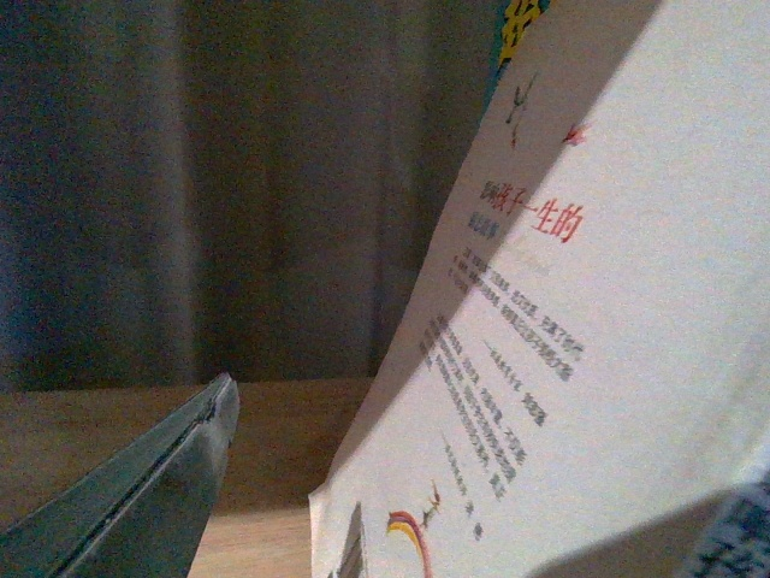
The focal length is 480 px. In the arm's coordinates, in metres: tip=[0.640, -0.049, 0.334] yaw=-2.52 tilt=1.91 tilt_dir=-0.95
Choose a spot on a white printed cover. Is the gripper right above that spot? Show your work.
White printed cover: pixel (578, 301)
Going straight down, the gripper lands at: (420, 522)
Gap right in the image: about 0.025 m
Gap up in the image: about -0.014 m, ignoring height (the point only appears above the landing spot because of the viewpoint)
Image right, in the arm's axes = (cos(yaw), sin(yaw)) = (cos(-2.52), sin(-2.52)) = (-0.813, -0.582)
Image up, in the arm's axes = (-sin(yaw), cos(yaw)) = (0.582, -0.813)
Move = gap right * image right + gap up * image up = 0.025 * (-0.813, -0.582) + (-0.014) * (0.582, -0.813) = (-0.028, -0.003) m
New position = tip + move = (0.640, -0.049) + (-0.028, -0.003) = (0.612, -0.052) m
Length of the move = sqrt((-0.028)^2 + (-0.003)^2) = 0.028 m
Lined up (within 0.02 m)? 0.028 >= 0.02, so no
